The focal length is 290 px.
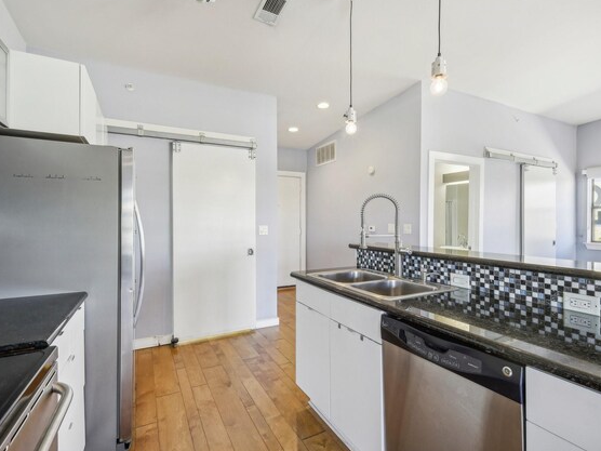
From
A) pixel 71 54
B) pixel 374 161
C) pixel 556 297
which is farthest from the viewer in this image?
pixel 374 161

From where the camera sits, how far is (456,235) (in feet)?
14.6

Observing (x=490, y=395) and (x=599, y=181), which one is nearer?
(x=490, y=395)

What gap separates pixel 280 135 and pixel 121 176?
142 inches

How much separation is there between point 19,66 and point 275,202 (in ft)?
7.83

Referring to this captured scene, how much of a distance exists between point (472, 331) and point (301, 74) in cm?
283

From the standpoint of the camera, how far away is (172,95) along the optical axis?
3043mm

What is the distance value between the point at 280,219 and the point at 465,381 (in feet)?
15.2

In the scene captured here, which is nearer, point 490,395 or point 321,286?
point 490,395

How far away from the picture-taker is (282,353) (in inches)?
112

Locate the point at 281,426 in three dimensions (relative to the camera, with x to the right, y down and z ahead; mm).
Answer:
(-117, 1244, 1821)

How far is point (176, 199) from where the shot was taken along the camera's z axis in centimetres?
303

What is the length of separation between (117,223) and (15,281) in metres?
0.49

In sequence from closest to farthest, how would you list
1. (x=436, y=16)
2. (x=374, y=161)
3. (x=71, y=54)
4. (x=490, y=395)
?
(x=490, y=395) → (x=436, y=16) → (x=71, y=54) → (x=374, y=161)

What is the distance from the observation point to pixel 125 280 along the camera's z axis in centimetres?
157

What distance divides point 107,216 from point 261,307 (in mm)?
2325

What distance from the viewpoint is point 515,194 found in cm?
395

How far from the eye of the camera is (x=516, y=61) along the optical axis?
2.85m

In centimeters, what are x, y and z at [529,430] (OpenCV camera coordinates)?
(66, 60, 85)

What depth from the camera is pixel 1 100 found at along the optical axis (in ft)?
5.22

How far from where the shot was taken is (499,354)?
3.00ft

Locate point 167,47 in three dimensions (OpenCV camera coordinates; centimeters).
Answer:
(-116, -155, 253)
